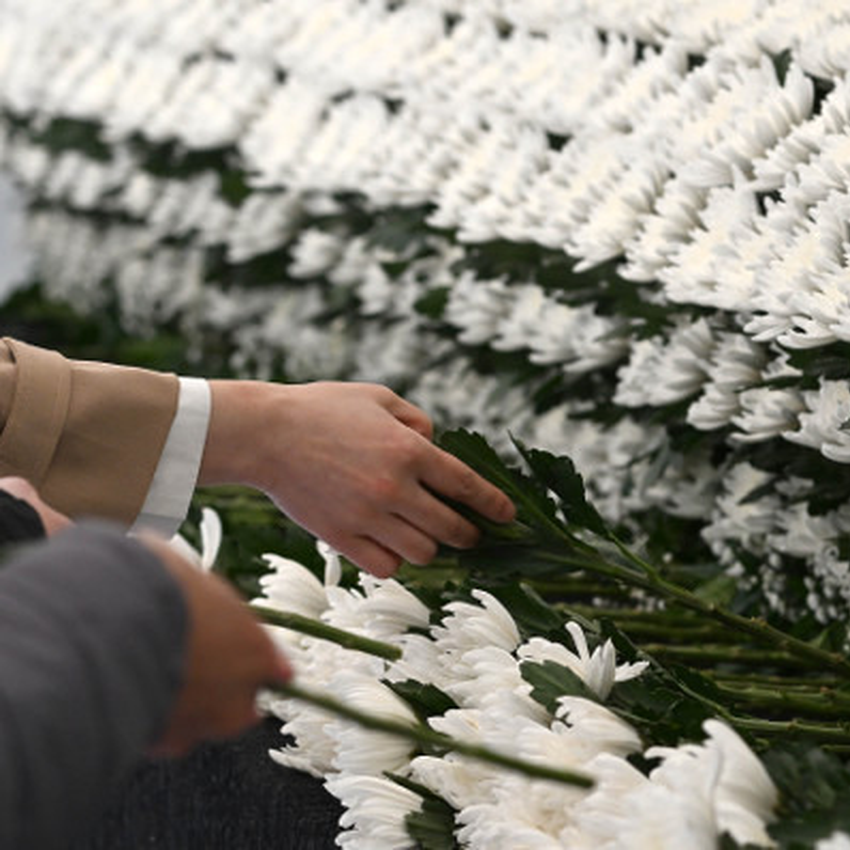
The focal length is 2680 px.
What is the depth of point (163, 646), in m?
1.035
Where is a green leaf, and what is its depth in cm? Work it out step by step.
Location: (500, 477)
Endpoints: (447, 432), (558, 524)
Size in pixels = √((558 - 447)² + (524 - 432)²) = 144 px
Physical size ≈ 7.7 cm
Distance from the camera = focal length × physical size / size in pixels = 2680 × 7.7 / 144 = 143.3 cm
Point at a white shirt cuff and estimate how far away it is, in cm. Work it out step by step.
Location: (178, 462)
Endpoints: (156, 532), (201, 379)
Size in pixels = √((201 - 156)² + (532 - 379)²) = 159 px
Physical size ≈ 8.7 cm
Distance from the camera = focal length × physical size / size in pixels = 2680 × 8.7 / 159 = 146.6 cm
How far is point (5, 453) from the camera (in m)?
1.426
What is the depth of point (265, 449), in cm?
143.3
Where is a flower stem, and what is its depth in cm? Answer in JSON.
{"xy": [789, 641], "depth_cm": 143.3}
